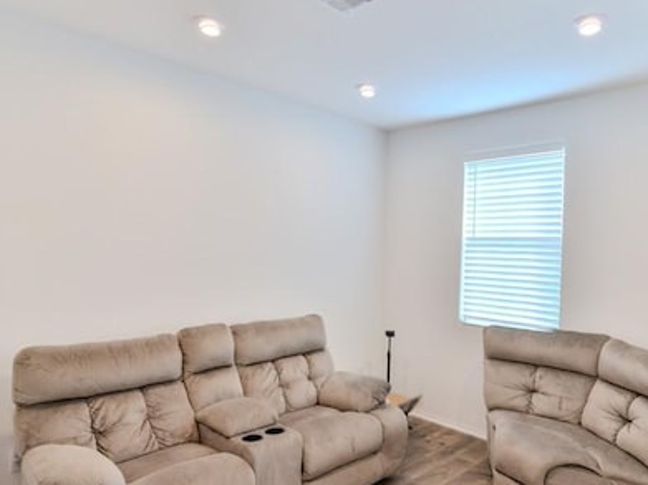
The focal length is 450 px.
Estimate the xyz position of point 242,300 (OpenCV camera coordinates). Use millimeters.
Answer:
(-582, 440, 3486)

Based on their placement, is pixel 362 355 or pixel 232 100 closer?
pixel 232 100

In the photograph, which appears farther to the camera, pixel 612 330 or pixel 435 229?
pixel 435 229

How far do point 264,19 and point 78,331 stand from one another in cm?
204

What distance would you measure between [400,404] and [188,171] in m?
2.32

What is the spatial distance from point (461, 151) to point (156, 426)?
3.12 meters

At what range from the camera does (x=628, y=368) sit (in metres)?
2.47

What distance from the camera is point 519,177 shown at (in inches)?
139

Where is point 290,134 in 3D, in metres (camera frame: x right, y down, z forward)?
(-0.24, -0.87, 3.76)

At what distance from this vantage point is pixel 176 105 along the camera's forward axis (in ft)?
10.4

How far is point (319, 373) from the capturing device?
3.37 m

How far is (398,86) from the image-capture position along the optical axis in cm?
325

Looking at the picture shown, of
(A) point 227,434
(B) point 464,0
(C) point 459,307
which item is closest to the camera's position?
(B) point 464,0

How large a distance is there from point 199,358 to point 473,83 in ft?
8.41

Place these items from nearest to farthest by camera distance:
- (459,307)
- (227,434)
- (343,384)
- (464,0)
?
1. (464,0)
2. (227,434)
3. (343,384)
4. (459,307)

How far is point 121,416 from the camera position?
2.55 metres

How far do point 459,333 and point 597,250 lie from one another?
4.50ft

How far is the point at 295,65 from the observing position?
119 inches

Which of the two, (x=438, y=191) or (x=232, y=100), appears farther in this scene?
(x=438, y=191)

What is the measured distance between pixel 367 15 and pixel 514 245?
7.10 ft

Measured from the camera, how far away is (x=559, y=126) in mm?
3269

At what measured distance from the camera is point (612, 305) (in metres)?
2.93

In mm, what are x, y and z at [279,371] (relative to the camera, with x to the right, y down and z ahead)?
(-294, 918, 3231)
